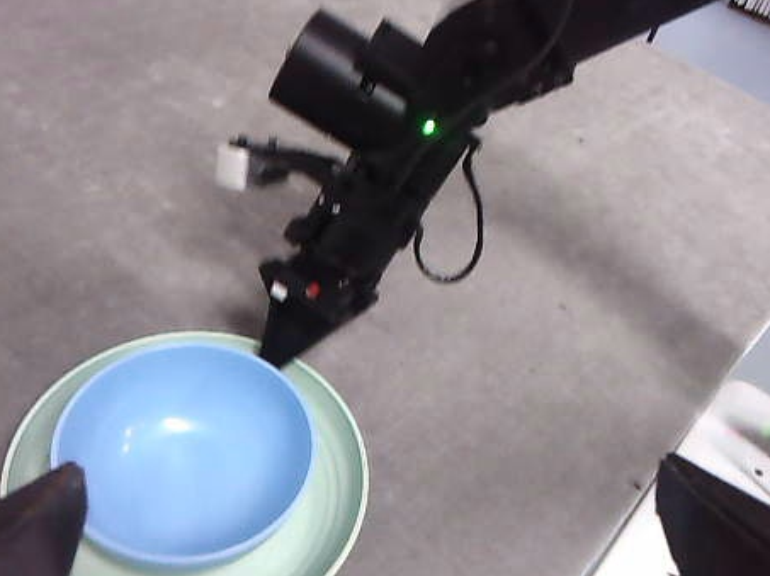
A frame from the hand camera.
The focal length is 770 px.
* **the bowl at (179, 456) left/right from fingers:** Left: 12 cm
* **the bowl at (179, 456) forward distance from tips along the approach axis:** 30 cm
